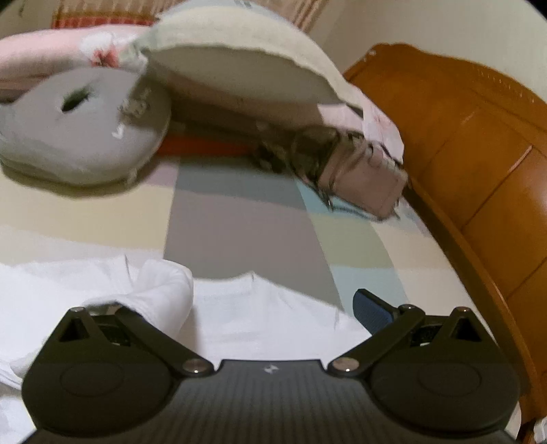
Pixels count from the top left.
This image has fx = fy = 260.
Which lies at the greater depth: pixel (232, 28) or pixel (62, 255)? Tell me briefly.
Ranking pixel (232, 28) and pixel (62, 255) by depth, the farther comes out as pixel (232, 28).

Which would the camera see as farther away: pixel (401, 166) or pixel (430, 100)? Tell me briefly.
Seen from the camera, of pixel (401, 166) and pixel (430, 100) the further one is pixel (430, 100).

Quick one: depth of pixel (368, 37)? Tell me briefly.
Looking through the camera, pixel (368, 37) is about 138 cm away.

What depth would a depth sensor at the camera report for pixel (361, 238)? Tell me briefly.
Pixel (361, 238) sits 49 cm from the camera.

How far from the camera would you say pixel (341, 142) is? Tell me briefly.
In this image, the depth of pixel (341, 142) is roughly 52 cm.

